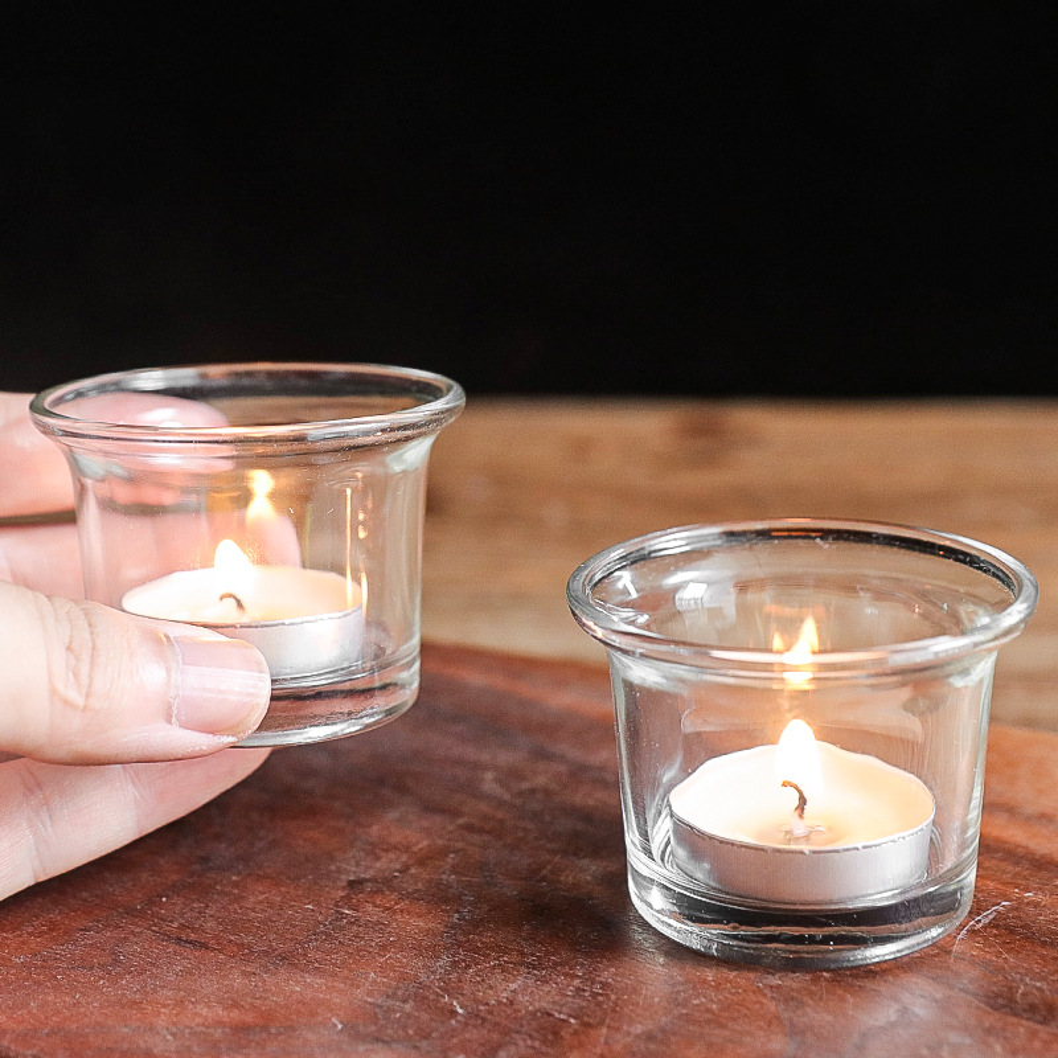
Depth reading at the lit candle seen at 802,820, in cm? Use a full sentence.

The lit candle seen at 802,820 sits 28.3 centimeters from the camera.

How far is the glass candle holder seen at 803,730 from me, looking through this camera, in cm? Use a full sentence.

The distance from the camera to the glass candle holder seen at 803,730 is 28.4 centimeters.

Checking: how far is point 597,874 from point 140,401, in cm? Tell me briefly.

As the crow flies, point 597,874 to point 140,401 is 12.1 centimeters.

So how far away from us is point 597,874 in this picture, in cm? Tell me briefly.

The distance between the lens and point 597,874 is 31.0 centimeters.

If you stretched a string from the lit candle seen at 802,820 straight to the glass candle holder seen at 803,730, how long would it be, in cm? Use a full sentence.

distance from the lit candle seen at 802,820 to the glass candle holder seen at 803,730 is roughly 1.3 centimeters

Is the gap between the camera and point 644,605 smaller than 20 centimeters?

No

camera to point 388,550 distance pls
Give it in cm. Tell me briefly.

Point 388,550 has a depth from the camera of 32.9 centimeters.

